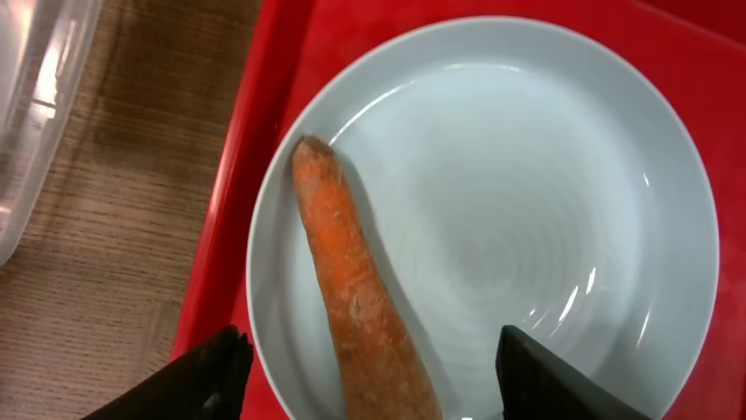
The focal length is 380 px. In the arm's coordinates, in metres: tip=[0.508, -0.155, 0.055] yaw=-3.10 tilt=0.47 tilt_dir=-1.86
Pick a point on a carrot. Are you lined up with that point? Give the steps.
Carrot: pixel (387, 386)
Where the gripper would land: (353, 306)
Error right in the picture ≈ 0.012 m
Error up in the picture ≈ -0.027 m
Picture right, in the arm's axes = (cos(yaw), sin(yaw)) = (cos(-3.10), sin(-3.10)) = (-0.999, -0.042)
Picture up, in the arm's axes = (-sin(yaw), cos(yaw)) = (0.042, -0.999)
Move = error right × picture right + error up × picture up = 0.012 × (-0.999, -0.042) + (-0.027) × (0.042, -0.999) = (-0.013, 0.026) m
Goal = tip + move = (0.508, -0.155) + (-0.013, 0.026) = (0.495, -0.129) m
Length of the move = √((-0.013)² + 0.026²) = 0.029 m
Lined up (within 0.02 m)? 0.029 ≥ 0.02, so no
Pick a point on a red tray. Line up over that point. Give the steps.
Red tray: pixel (680, 36)
Where the gripper would land: (353, 306)
Error right in the picture ≈ 0.154 m
Error up in the picture ≈ 0.115 m
Picture right, in the arm's axes = (cos(yaw), sin(yaw)) = (cos(-3.10), sin(-3.10)) = (-0.999, -0.042)
Picture up, in the arm's axes = (-sin(yaw), cos(yaw)) = (0.042, -0.999)
Move = error right × picture right + error up × picture up = 0.154 × (-0.999, -0.042) + 0.115 × (0.042, -0.999) = (-0.149, -0.121) m
Goal = tip + move = (0.508, -0.155) + (-0.149, -0.121) = (0.359, -0.276) m
Length of the move = √((-0.149)² + (-0.121)²) = 0.192 m
Lined up before the move (within 0.02 m)? 0.192 ≥ 0.02, so no
